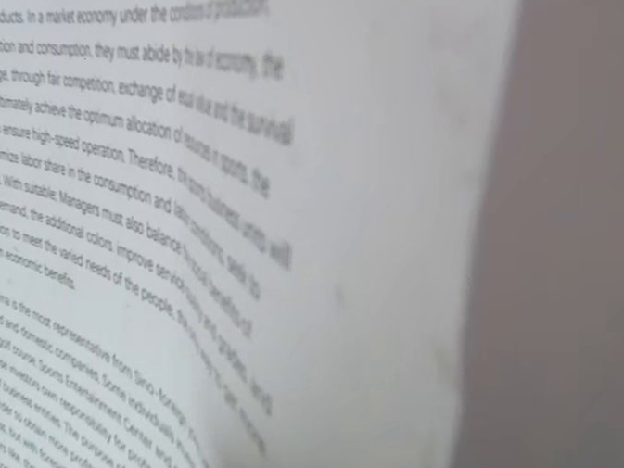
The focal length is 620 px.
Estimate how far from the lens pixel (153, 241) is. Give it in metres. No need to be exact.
0.12
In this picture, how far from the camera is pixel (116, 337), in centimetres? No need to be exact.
13
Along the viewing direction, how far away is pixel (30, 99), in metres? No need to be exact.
0.13
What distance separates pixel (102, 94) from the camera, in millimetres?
119
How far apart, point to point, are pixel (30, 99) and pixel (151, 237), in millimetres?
46
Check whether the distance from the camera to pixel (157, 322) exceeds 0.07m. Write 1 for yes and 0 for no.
1
